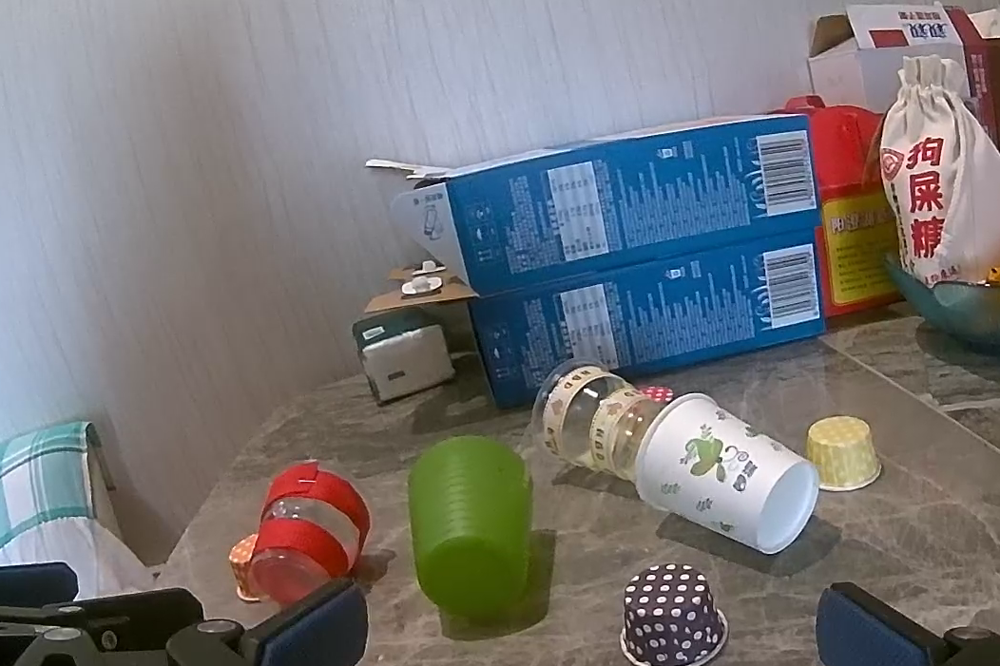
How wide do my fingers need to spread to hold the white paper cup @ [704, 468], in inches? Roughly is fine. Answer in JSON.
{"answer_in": 2}
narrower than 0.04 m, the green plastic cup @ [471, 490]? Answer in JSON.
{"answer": false}
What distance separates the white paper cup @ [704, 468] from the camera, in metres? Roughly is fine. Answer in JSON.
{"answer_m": 0.34}
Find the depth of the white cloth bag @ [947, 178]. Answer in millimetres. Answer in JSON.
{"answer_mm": 460}
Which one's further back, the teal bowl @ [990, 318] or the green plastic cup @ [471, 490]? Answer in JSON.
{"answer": "teal bowl"}
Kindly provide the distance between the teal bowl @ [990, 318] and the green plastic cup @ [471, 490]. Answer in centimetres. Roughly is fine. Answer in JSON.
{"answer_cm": 37}
